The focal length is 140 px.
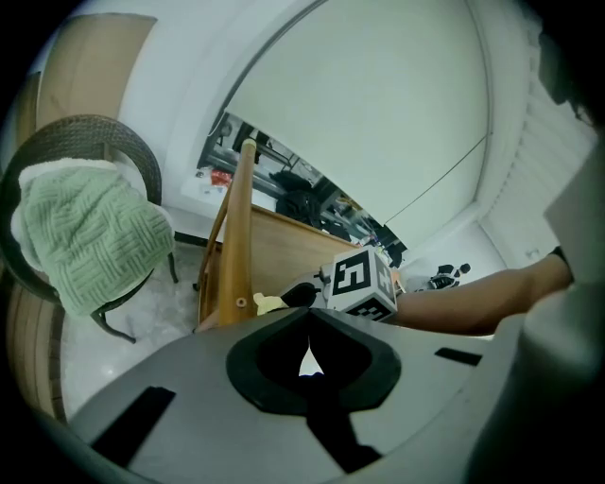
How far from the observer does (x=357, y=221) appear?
206.8cm

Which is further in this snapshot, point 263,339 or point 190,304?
point 190,304

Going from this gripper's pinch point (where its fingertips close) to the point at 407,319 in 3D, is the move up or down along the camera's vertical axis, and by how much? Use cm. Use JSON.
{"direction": "down", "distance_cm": 5.0}

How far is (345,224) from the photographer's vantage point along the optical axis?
1710mm

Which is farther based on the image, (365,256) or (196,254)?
(196,254)

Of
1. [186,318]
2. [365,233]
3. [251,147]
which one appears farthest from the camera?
[365,233]

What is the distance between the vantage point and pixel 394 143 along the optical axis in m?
0.763

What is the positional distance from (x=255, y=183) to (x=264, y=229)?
0.694 m

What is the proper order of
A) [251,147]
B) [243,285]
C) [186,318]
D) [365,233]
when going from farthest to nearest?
[365,233]
[186,318]
[251,147]
[243,285]

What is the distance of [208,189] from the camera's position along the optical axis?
0.637 m

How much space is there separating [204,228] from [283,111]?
738mm

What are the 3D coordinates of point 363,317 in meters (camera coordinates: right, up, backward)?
(0.066, -0.089, -0.145)

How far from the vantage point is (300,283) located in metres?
0.241

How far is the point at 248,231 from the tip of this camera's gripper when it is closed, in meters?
0.095

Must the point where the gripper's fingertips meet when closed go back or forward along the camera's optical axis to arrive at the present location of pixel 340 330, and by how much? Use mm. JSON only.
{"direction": "back", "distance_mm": 38}

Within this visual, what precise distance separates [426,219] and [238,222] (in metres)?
2.482

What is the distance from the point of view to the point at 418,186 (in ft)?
3.766

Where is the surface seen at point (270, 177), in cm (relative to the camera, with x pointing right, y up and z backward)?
(-29.7, 54.2, -116.0)

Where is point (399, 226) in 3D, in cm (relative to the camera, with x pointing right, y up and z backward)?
(122.9, 17.5, -166.8)

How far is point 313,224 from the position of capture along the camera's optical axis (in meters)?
1.068

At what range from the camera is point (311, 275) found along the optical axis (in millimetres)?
243

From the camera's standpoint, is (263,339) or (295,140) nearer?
(263,339)

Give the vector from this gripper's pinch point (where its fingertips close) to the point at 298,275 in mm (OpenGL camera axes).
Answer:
(-25, -36, -239)

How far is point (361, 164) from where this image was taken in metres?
0.865

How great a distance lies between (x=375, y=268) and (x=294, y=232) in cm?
31.3

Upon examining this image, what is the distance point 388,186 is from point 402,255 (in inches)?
90.48

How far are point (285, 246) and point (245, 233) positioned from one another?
0.781ft
